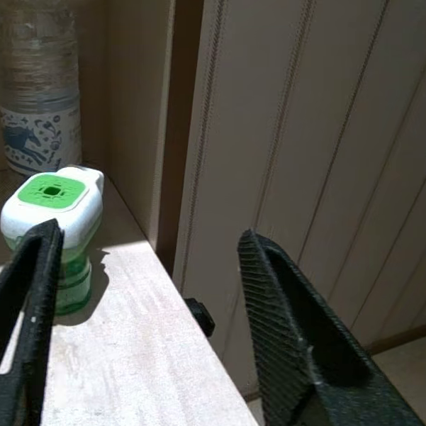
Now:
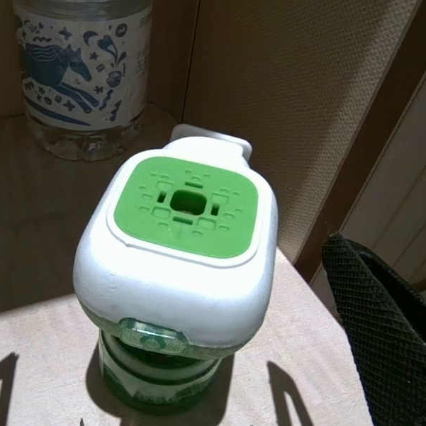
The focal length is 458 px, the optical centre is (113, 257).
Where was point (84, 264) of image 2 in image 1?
[2, 213]
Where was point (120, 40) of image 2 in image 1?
[56, 124]
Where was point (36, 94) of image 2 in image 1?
[10, 154]
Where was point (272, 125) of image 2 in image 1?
[138, 170]
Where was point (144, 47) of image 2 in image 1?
[74, 128]
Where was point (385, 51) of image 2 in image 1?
[162, 128]
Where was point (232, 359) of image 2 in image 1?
[100, 291]
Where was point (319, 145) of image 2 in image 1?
[152, 178]
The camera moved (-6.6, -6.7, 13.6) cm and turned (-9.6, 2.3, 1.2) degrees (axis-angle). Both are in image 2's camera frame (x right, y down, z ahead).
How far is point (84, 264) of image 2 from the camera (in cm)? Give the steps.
Match in image 1: (2, 213)
Lens distortion: small
With the camera's turn undone = (2, 213) rotated by (9.6, -2.3, -1.2) degrees = (-23, 135)
Shift in y = 135 − 264 = -129 px
Pixels from centre = 135 − 257 = -122 px
Depth = (focal length × move down − pixels from centre × move ahead) / shift = (458 × (-6.7) − (-122) × 13.6) / (-129) = (-3068.6 − (-1659.2)) / (-129) = -1409.4 / (-129) = 10.9 cm
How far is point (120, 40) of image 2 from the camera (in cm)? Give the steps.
Match in image 1: (56, 124)
Lens distortion: small
With the camera's turn undone = (56, 124) rotated by (9.6, -2.3, -1.2) degrees = (29, 36)
Shift in x = 29 − 120 = -91 px
Pixels from centre = 29 − 113 = -84 px
Depth = (focal length × move right − pixels from centre × move ahead) / shift = (458 × (-6.6) − (-84) × 13.6) / (-91) = (-3022.8 − (-1142.4)) / (-91) = -1880.4 / (-91) = 20.7 cm
